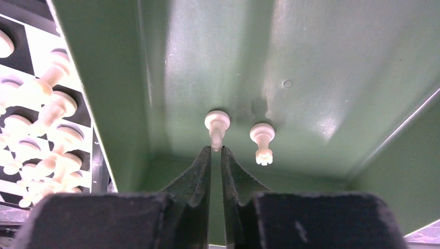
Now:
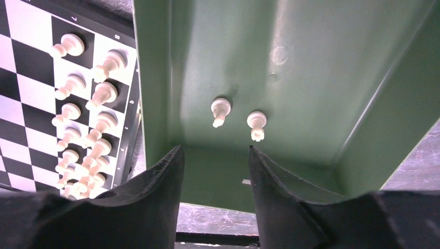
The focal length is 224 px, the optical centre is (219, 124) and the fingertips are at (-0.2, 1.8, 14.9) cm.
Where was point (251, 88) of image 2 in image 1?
[255, 98]
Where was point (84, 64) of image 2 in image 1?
[20, 66]
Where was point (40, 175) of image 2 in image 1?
[6, 186]
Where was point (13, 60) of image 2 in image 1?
out of view
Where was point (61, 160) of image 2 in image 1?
[24, 175]
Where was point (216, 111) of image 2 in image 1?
[212, 128]
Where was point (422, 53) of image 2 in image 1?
out of view
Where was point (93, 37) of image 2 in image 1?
[22, 29]
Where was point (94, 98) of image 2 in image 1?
[39, 120]
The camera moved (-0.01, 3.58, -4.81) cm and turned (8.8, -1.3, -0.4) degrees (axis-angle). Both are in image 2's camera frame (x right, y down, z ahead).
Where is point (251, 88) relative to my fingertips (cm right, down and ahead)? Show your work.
Match in image 1: (255, 98)
Lens distortion: small
Corrected for the turn = (255, 98) rotated by (-8.8, 1.3, 0.4) degrees = (260, 133)
Parallax in y = 133 − 88 = 45 px
Pixels from centre = 133 − 124 = 9 px
Depth = (focal length × move down − pixels from centre × move ahead) / parallax = (224 × 3.58 − 9 × (-4.81)) / 45 = (801.92 − (-43.29)) / 45 = 845.21 / 45 = 18.8 cm
Right of the camera = (x − centre x) × depth / focal length = (251 − 219) × 18.8 / 224 = 2.7 cm
Down from the camera = (y − centre y) × depth / focal length = (88 − 124) × 18.8 / 224 = -3.0 cm
Offset = (right, down, depth) − fingertips = (2.7, -3.0, 18.8) − (-0.2, 1.8, 14.9) = (2.9, -4.8, 3.9) cm
Would closing now pinch that exact spot? no
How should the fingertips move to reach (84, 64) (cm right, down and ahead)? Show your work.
Match in image 1: (20, 66)
Lens distortion: small
Corrected for the turn = (20, 66) rotated by (-8.8, 1.3, 0.4) degrees = (34, 101)
Parallax in x = 34 − 84 = -50 px
Pixels from centre = 34 − 219 = -185 px
Depth = (focal length × move right − pixels from centre × move ahead) / parallax = (224 × (-0.01) − (-185) × (-4.81)) / (-50) = (-2.24 − 889.85) / (-50) = -892.09 / (-50) = 17.8 cm
Right of the camera ≈ -10.8 cm
Down from the camera ≈ -4.9 cm
Offset = (right, down, depth) − fingertips = (-10.8, -4.9, 17.8) − (-0.2, 1.8, 14.9) = (-10.6, -6.7, 2.9) cm
Would closing now pinch that exact spot? no
